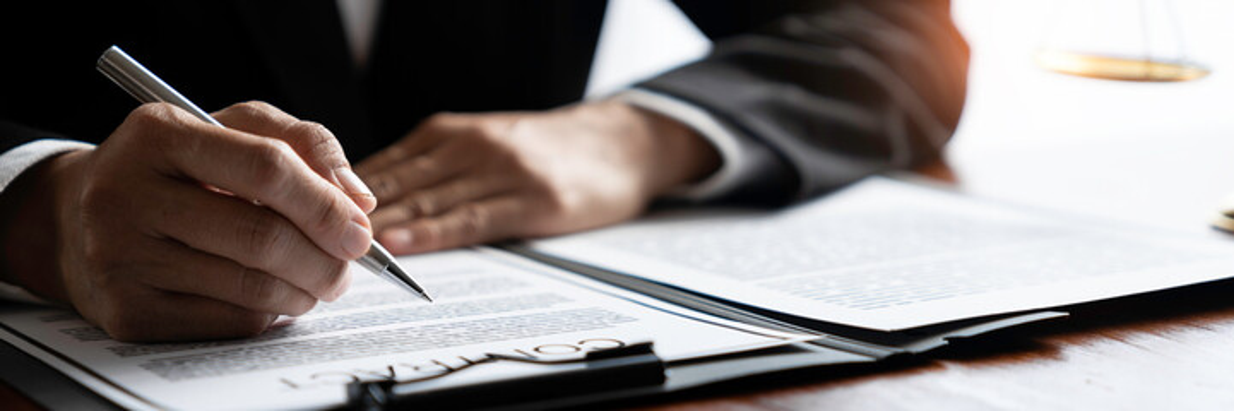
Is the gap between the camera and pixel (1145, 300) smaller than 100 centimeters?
yep

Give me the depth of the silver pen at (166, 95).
about 55.2 centimeters

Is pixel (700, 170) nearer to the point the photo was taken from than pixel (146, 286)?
nope

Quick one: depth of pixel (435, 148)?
about 74.8 centimeters

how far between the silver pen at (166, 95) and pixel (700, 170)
about 32.3 centimeters

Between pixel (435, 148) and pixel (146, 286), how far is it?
about 22.4 centimeters

